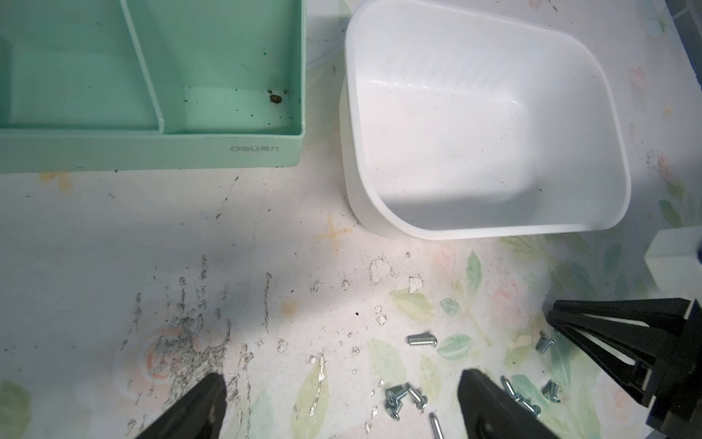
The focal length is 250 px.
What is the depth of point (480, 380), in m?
0.08
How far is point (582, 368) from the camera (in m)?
0.25
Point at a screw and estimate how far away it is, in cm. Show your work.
Position in the image: (422, 339)
Edges: (407, 338), (436, 340)
Apparent size = √((436 - 407)² + (340 - 338)²) = 29 px
Actual size ≈ 2.5 cm
Distance = focal length × actual size / apparent size = 250 × 2.5 / 29 = 21.6 cm
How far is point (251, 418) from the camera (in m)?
0.17
